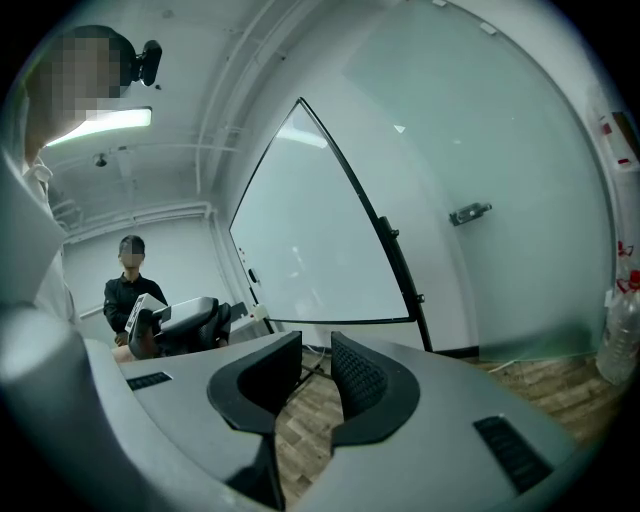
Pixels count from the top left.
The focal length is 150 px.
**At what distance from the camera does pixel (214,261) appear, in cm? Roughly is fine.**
approximately 243 cm

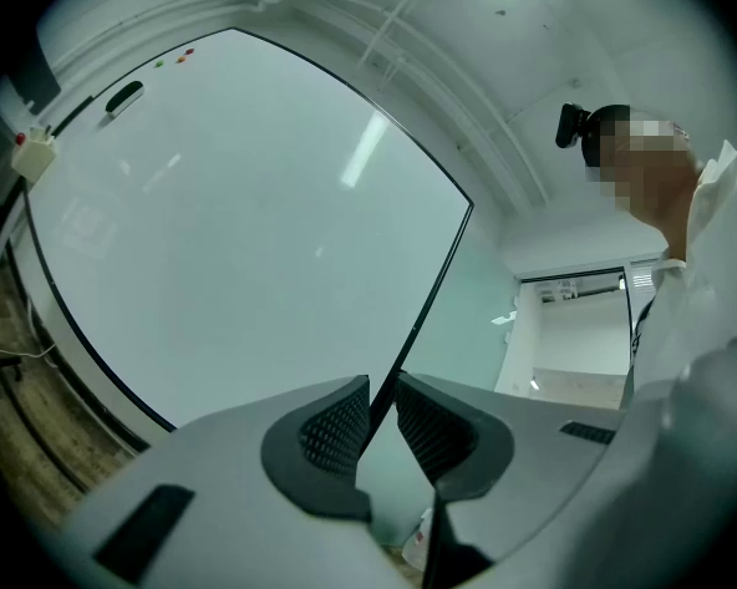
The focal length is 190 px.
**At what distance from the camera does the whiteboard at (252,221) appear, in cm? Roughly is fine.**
approximately 29 cm

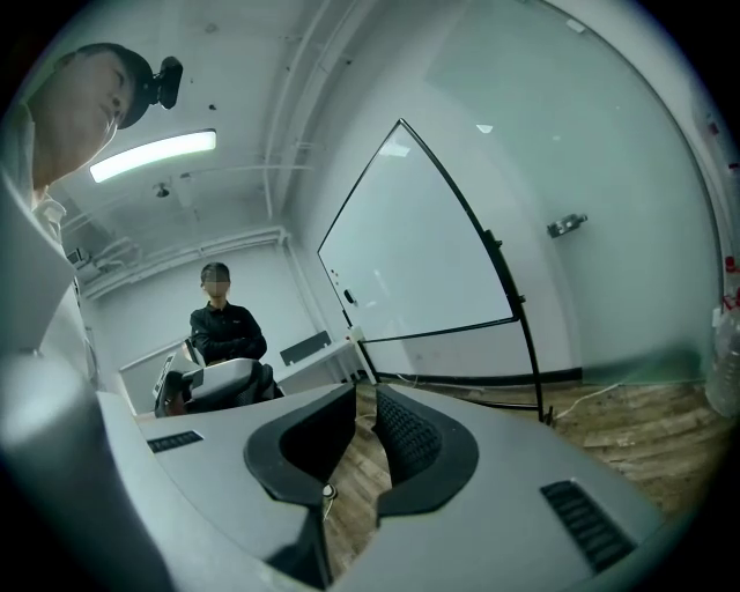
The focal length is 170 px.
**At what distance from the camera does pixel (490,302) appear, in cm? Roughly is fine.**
approximately 60 cm

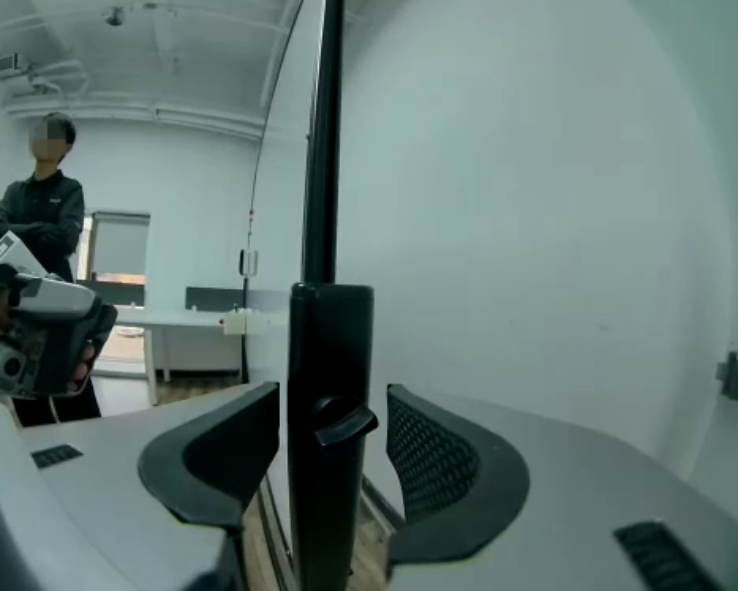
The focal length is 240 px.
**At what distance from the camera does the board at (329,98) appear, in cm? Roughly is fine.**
approximately 11 cm

